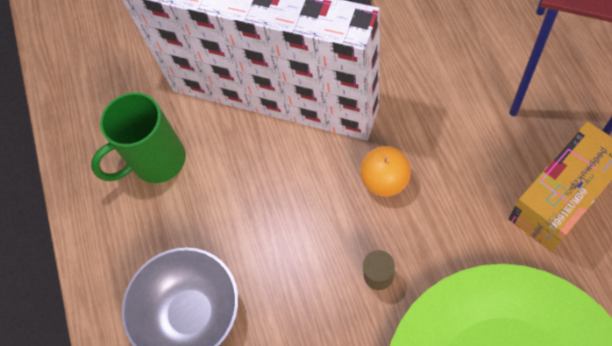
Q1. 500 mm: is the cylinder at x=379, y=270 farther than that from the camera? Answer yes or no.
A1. Yes

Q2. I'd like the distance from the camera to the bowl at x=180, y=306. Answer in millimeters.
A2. 764 mm

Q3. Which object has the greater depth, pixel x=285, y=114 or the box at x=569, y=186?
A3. Pixel x=285, y=114

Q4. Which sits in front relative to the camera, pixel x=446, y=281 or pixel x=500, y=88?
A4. Pixel x=446, y=281

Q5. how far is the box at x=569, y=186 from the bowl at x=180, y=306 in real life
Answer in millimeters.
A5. 459 mm

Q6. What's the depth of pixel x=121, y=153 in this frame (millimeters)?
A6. 764 mm

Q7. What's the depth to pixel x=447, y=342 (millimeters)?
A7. 716 mm

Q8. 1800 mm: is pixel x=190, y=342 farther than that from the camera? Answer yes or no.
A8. No

